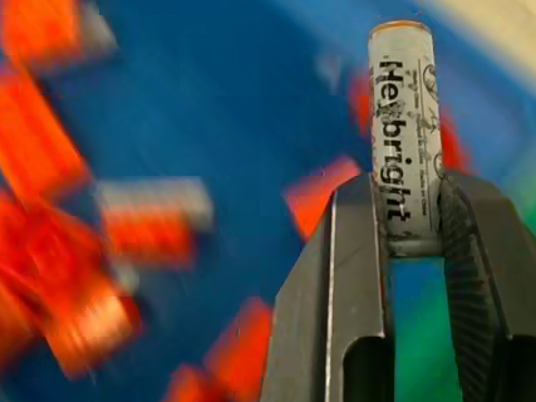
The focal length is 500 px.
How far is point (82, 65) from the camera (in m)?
0.234
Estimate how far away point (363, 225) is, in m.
0.075
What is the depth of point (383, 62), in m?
0.106
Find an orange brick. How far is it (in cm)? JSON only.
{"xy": [37, 158], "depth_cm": 21.3}
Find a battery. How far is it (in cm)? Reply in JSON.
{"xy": [406, 112], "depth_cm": 10.1}
